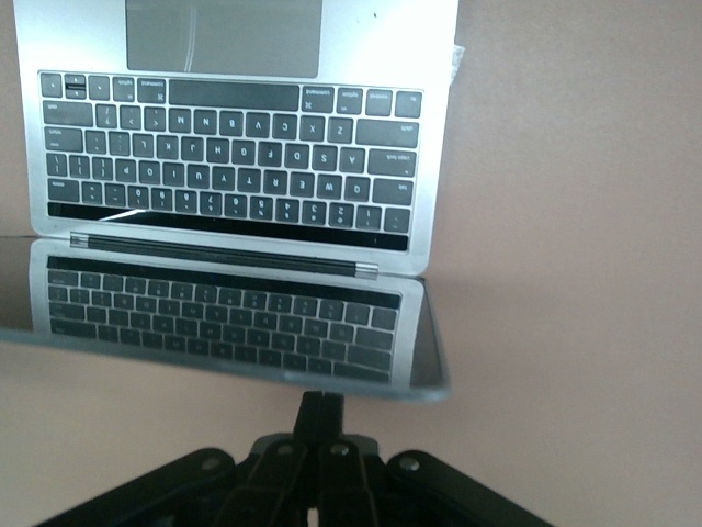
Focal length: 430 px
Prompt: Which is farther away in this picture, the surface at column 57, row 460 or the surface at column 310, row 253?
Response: surface at column 57, row 460

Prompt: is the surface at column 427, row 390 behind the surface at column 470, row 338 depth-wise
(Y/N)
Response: N

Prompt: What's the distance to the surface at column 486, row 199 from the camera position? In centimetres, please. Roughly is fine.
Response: 28

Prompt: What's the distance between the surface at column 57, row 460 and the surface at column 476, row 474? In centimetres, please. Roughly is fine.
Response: 35

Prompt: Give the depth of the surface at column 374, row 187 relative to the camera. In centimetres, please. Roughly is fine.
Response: 28

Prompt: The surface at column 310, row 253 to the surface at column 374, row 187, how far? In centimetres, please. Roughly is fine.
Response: 6

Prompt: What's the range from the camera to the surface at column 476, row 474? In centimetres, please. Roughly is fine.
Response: 31

